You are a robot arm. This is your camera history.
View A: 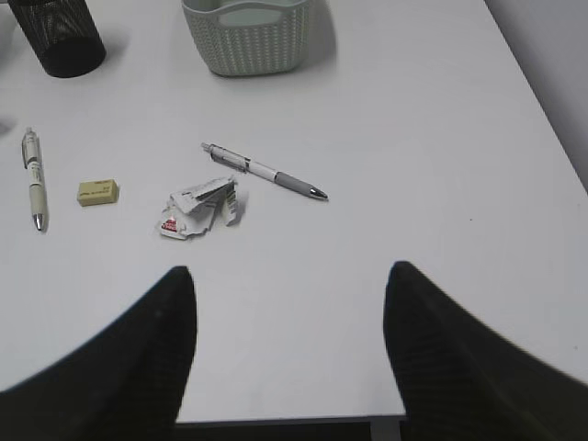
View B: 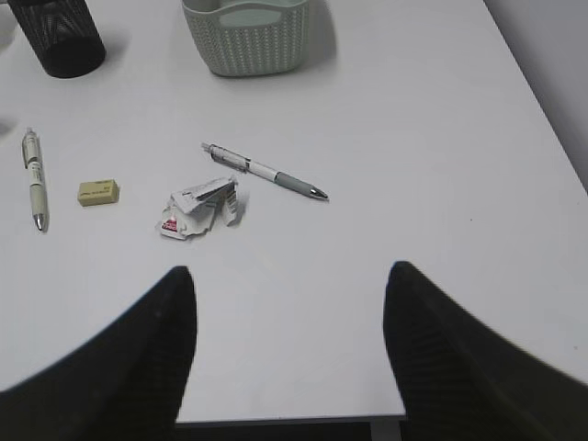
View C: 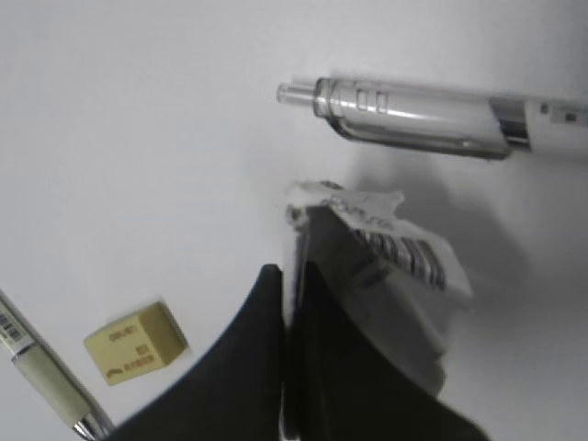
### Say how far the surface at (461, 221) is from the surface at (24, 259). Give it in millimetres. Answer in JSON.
{"answer_mm": 168}

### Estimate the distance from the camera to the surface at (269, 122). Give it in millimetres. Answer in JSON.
{"answer_mm": 131}

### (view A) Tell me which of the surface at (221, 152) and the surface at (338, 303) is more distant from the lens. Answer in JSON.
{"answer": "surface at (221, 152)"}

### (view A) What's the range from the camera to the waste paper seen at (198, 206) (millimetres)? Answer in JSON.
{"answer_mm": 397}

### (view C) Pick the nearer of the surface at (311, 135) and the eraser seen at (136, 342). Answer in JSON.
{"answer": "surface at (311, 135)"}

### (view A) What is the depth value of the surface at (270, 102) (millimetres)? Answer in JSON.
{"answer_mm": 508}

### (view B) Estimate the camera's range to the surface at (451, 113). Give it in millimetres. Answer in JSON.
{"answer_mm": 485}

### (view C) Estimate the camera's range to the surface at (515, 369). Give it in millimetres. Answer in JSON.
{"answer_mm": 125}

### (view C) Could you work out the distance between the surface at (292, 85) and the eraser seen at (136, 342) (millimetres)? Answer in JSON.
{"answer_mm": 104}

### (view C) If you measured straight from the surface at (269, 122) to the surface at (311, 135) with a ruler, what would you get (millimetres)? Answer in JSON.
{"answer_mm": 13}

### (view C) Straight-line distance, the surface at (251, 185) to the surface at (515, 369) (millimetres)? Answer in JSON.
{"answer_mm": 91}

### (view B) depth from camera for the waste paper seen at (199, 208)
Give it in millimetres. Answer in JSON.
{"answer_mm": 403}

